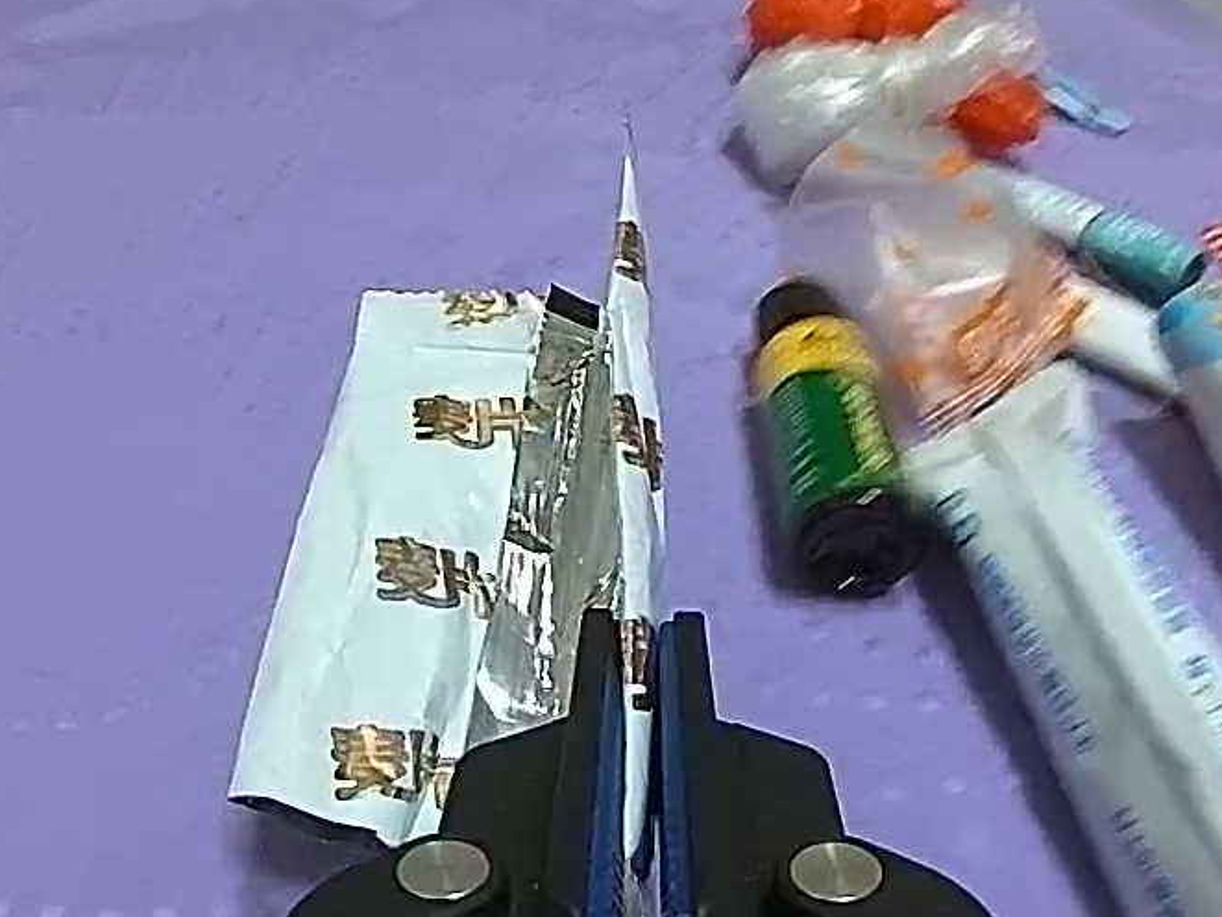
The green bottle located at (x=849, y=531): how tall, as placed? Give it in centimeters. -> 2.1
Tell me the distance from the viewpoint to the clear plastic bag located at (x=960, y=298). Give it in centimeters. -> 22.6
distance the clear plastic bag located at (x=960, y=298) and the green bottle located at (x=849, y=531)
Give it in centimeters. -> 6.8
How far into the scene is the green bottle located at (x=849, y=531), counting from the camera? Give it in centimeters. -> 18.2
